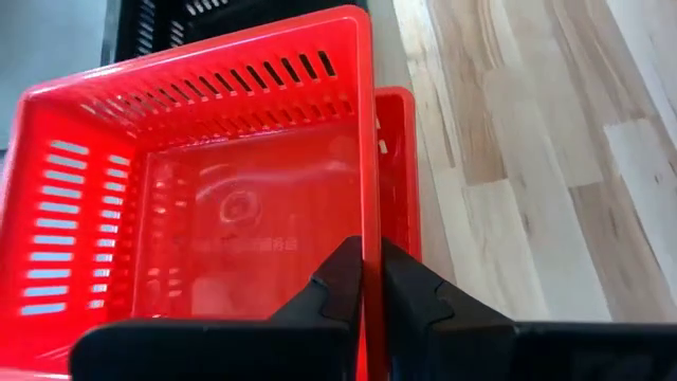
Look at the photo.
I'd like the distance from the camera to the surface at [165, 103]. (in inches) Use a full sentence.

The distance from the camera to the surface at [165, 103] is 6.8 inches.

Is the surface at [414, 355] less than 1 inch from the camera?

no

Estimate the true distance between the surface at [522, 292] and the surface at [535, 204]. (in inches) Use a full sentence.

A straight line from the surface at [522, 292] to the surface at [535, 204] would be 3.1 inches long.

